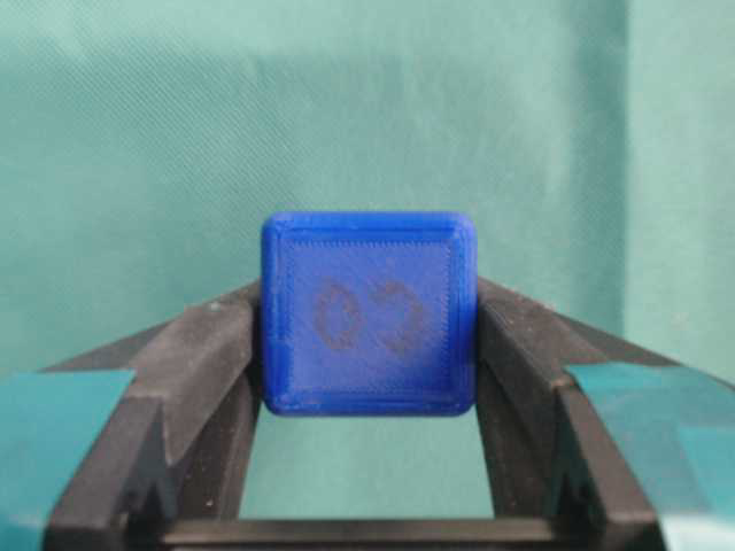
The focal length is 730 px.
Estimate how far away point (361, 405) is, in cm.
13.2
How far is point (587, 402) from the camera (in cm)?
9.4
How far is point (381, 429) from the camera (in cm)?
20.9
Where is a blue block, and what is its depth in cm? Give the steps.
Position in the image: (368, 312)
Edge pixels: (261, 314), (476, 314)
Size in pixels = 476 - 261 = 215 px
Actual size ≈ 3.9 cm
Distance = focal length * actual size / size in pixels = 730 * 3.9 / 215 = 13.2 cm
